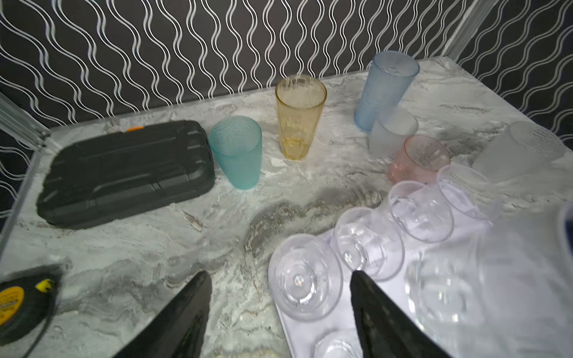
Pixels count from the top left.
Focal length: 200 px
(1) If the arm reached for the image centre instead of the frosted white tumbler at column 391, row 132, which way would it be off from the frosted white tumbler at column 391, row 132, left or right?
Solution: left
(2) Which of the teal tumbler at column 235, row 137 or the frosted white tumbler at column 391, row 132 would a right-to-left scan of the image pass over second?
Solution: the teal tumbler
